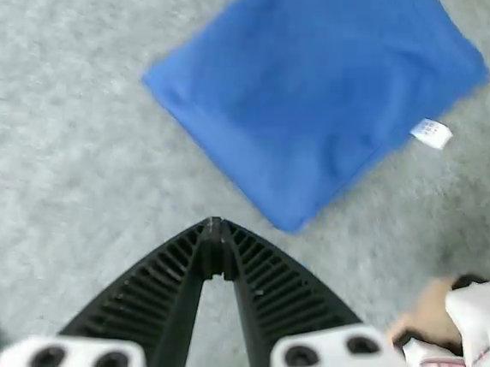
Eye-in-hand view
**Question:** Planning a pinch grasp on the tiny unreadable tag near (432, 133): how wide is it? Answer in mm. Digits only.
**Answer:** 24

**Question:** For this image, determine the depth of the tiny unreadable tag near (432, 133). Answer in mm. Digits only.
**Answer:** 263

